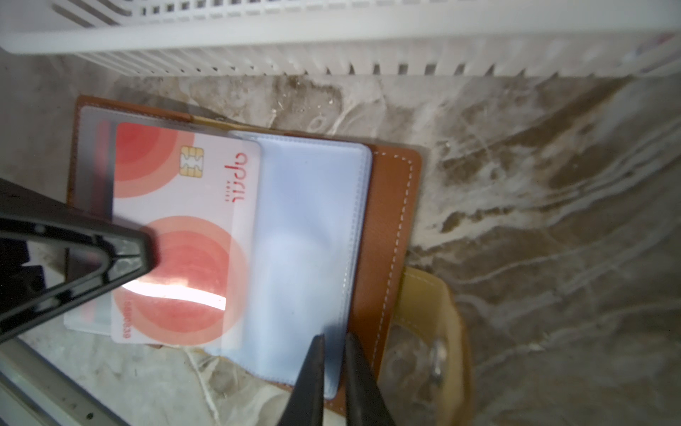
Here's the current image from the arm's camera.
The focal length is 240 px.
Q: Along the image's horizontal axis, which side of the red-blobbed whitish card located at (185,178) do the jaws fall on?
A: Right.
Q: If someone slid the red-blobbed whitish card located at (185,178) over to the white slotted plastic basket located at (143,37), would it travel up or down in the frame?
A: Up.
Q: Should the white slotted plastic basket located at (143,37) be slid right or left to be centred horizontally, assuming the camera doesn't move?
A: Right.
